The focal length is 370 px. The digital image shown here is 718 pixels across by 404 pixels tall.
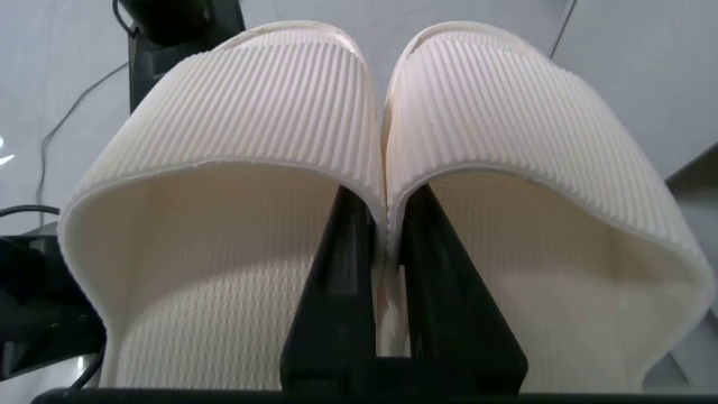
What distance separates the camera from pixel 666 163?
470 millimetres

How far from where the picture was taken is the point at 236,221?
0.127 metres

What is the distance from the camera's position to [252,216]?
129 millimetres

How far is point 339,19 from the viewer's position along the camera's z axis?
99.1 centimetres

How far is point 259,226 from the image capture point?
0.127 meters
